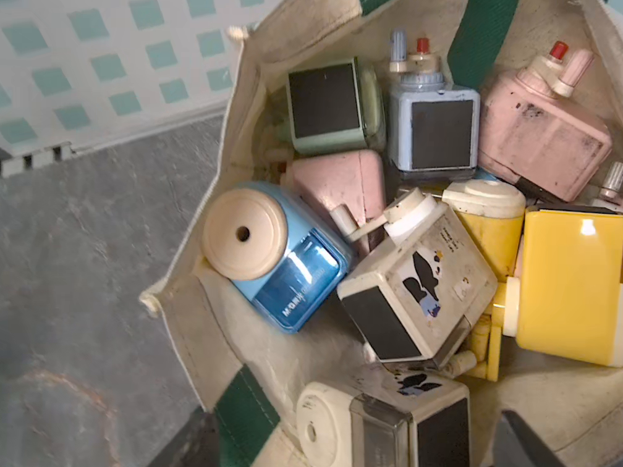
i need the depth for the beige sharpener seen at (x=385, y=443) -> Roughly 0.199 m from the viewpoint.
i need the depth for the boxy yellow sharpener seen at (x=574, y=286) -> Roughly 0.221 m from the viewpoint.
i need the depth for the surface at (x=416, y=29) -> Roughly 0.286 m from the viewpoint.
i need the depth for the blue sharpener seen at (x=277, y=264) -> Roughly 0.238 m from the viewpoint.
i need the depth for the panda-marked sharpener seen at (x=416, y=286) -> Roughly 0.214 m from the viewpoint.
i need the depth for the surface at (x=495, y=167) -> Roughly 0.291 m from the viewpoint.
